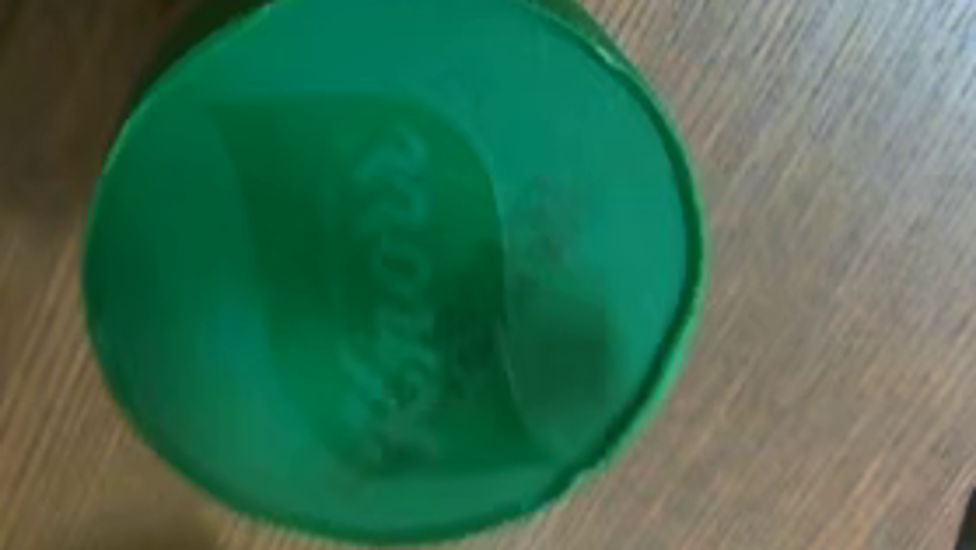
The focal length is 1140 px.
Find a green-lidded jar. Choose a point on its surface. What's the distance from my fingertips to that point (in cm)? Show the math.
Where the fingertips would meet: pixel (369, 548), depth ≈ 9.5 cm
Green-lidded jar: pixel (397, 232), depth ≈ 11.7 cm
Ahead = object depth - fingertip depth = 11.7 - 9.5 = 2.2 cm
Right of the fingertips ≈ 0.3 cm
Down from the fingertips ≈ -2.4 cm
Straight-line distance = √(ahead² + right² + down²) = √(2.2² + 0.3² + (-2.4)²) = 3.3 cm
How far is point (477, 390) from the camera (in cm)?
12.3
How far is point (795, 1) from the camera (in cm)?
19.7
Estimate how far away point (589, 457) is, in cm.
12.6
